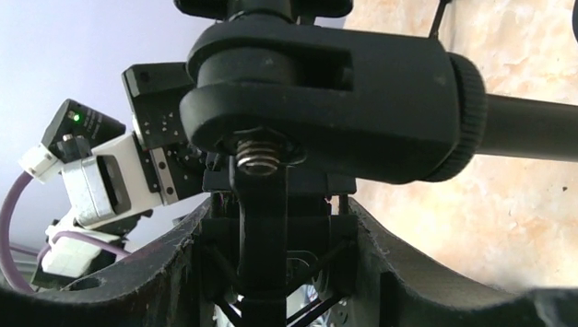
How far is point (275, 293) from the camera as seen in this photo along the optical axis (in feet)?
0.353

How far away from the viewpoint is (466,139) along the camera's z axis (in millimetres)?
86

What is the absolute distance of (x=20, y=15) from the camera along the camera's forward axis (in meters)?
0.681

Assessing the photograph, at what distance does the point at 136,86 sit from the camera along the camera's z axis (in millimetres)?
286

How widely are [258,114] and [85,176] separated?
8.64 inches

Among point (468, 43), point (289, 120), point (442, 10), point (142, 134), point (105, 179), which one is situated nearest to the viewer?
point (289, 120)

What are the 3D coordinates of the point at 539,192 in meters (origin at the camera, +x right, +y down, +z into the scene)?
(0.209, 0.024, 0.328)

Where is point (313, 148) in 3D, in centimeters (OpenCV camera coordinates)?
(0.5, -0.3, 8.3)

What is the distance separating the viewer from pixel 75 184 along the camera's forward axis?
25.6 centimetres

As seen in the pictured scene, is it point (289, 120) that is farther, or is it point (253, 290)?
point (253, 290)

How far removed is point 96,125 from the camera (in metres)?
0.340

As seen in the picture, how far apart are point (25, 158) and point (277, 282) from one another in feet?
0.765

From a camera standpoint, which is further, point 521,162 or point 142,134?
point 521,162

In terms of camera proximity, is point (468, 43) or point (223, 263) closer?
point (223, 263)

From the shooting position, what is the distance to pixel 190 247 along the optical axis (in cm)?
9.9

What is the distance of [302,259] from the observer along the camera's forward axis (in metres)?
0.124

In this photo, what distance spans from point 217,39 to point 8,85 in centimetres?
80.4

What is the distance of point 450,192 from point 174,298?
0.398 metres

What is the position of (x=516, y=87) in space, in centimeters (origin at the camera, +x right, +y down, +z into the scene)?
(21.5, -7.1, 36.8)

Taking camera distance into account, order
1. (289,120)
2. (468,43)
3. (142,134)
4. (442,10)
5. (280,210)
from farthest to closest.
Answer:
(442,10), (468,43), (142,134), (280,210), (289,120)

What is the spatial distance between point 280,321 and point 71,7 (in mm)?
771

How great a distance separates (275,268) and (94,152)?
0.223m

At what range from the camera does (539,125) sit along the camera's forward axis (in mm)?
104
